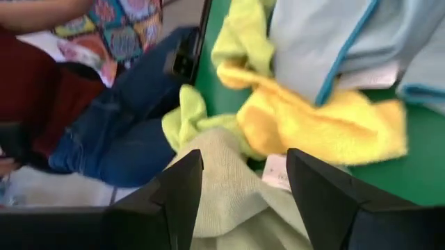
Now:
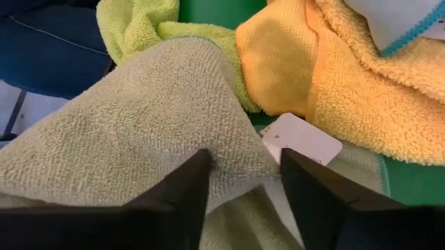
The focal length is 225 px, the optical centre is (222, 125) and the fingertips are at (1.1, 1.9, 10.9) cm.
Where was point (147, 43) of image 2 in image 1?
[191, 136]
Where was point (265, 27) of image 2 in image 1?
[249, 111]
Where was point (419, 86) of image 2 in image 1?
[341, 118]
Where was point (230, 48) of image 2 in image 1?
[235, 127]
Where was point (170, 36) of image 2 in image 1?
[203, 128]
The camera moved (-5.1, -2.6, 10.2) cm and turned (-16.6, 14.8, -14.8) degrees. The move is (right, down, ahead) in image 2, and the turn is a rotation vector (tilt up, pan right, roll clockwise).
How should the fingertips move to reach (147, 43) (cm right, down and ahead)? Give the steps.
Same point in image 1: (191, 136)
Lens distortion: small, but the point shifts too little to triangulate reliably
Depth by eye ≈ 18.9 cm
Right of the camera = (x - centre x) * depth / focal length = (147 - 222) * 18.9 / 225 = -6.3 cm
Down from the camera = (y - centre y) * depth / focal length = (43 - 125) * 18.9 / 225 = -6.9 cm
From the fingertips = (right, down, depth) - fingertips = (-6.3, -6.9, 18.9) - (1.1, 1.9, 10.9) = (-7.4, -8.8, 8.0) cm
Between the fingers? no
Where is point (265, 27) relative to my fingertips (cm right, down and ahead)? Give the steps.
Same point in image 1: (249, 111)
Lens distortion: small
With the camera's turn undone = (249, 111) rotated by (16.6, -14.8, 14.8) degrees = (202, 43)
Parallax in x = 202 - 265 = -63 px
Pixels from centre = 202 - 222 = -20 px
Depth = (focal length * move right - pixels from centre * move ahead) / parallax = (225 * (-5.1) - (-20) * 10.2) / (-63) = (-1147.5 - (-204)) / (-63) = -943.5 / (-63) = 15.0 cm
Right of the camera = (x - centre x) * depth / focal length = (265 - 222) * 15.0 / 225 = 2.9 cm
Down from the camera = (y - centre y) * depth / focal length = (27 - 125) * 15.0 / 225 = -6.5 cm
From the fingertips = (right, down, depth) - fingertips = (2.9, -6.5, 15.0) - (1.1, 1.9, 10.9) = (1.8, -8.4, 4.1) cm
Between the fingers? no
